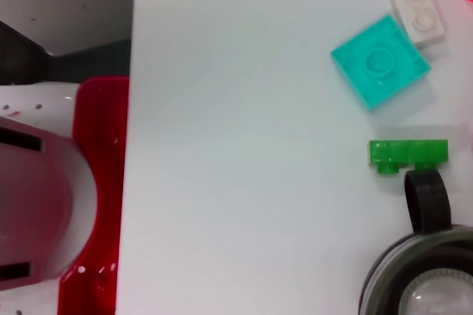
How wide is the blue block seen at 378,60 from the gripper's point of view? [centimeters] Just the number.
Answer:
3.3
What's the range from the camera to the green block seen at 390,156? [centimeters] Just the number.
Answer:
21.6
